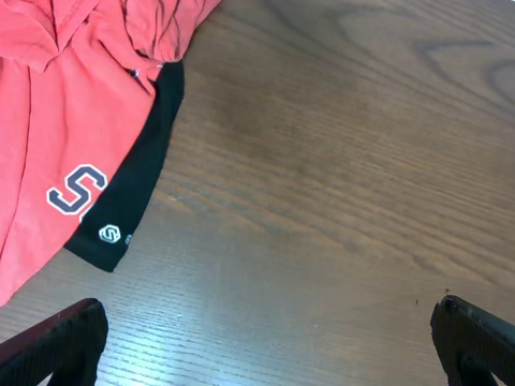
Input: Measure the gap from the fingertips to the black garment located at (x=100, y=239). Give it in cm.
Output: The gap is 28 centimeters.
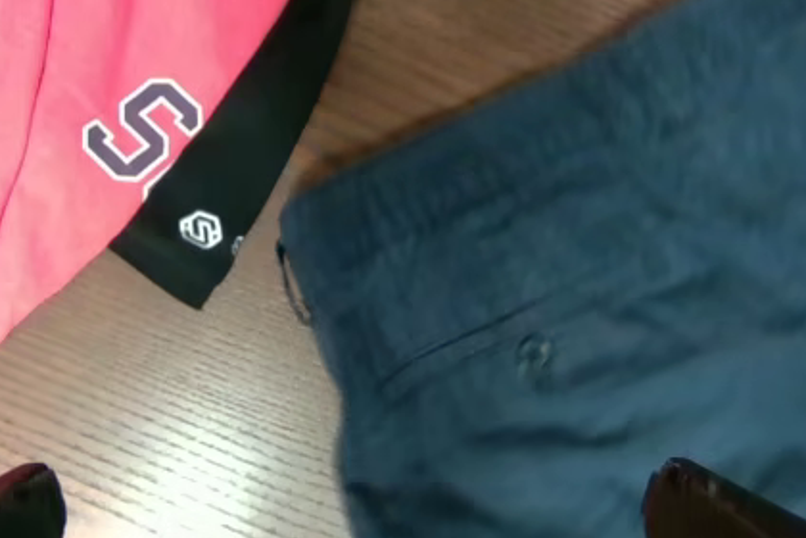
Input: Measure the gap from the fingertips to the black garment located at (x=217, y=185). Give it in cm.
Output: The gap is 21 centimeters.
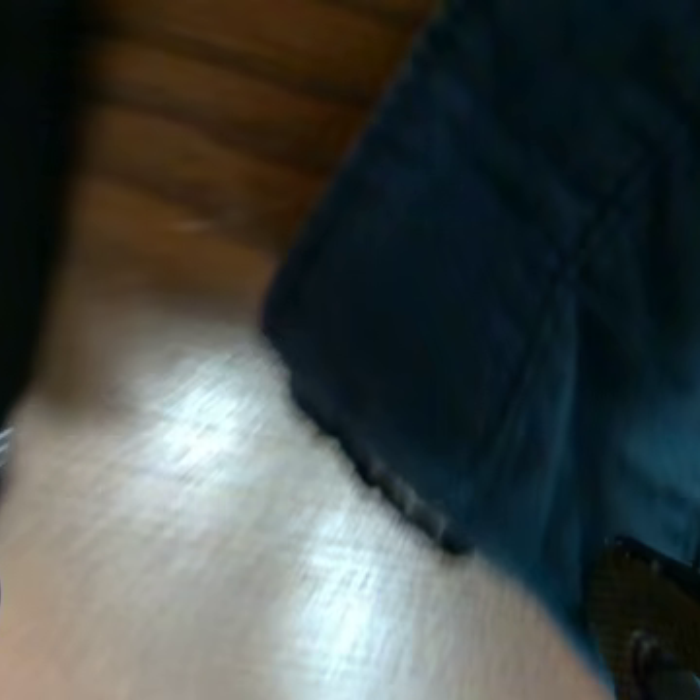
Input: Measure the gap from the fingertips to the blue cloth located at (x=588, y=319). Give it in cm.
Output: The gap is 7 centimeters.
